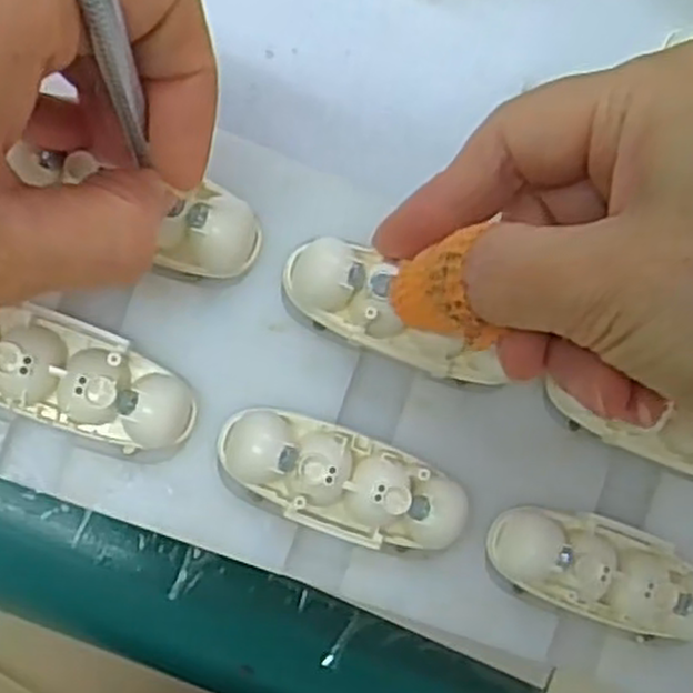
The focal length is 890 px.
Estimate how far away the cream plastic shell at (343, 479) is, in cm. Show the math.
Edges: (219, 436), (466, 525)
Actual size ≈ 6.5 cm
Size in the image = √((466 − 219)² + (525 − 436)²) = 263 px
Distance = focal length × actual size ÷ size in the image = 890 × 6.5 ÷ 263 = 22.0 cm
